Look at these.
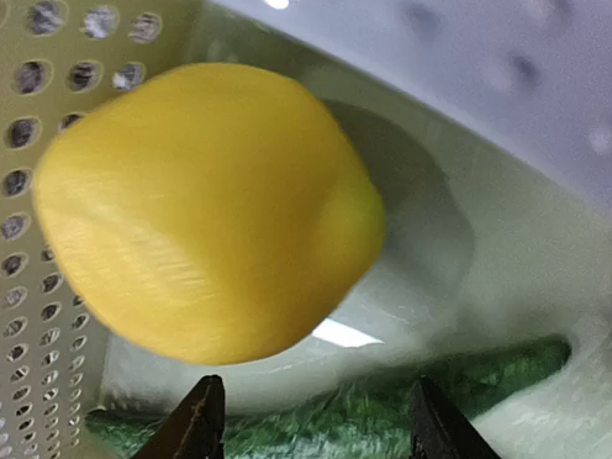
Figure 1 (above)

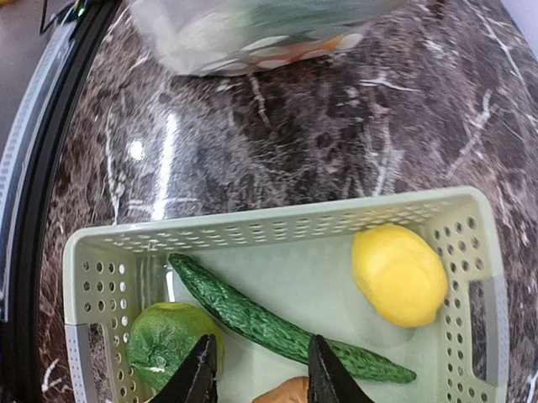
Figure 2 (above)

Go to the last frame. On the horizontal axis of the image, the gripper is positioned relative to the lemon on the left.
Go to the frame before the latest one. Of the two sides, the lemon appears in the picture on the left.
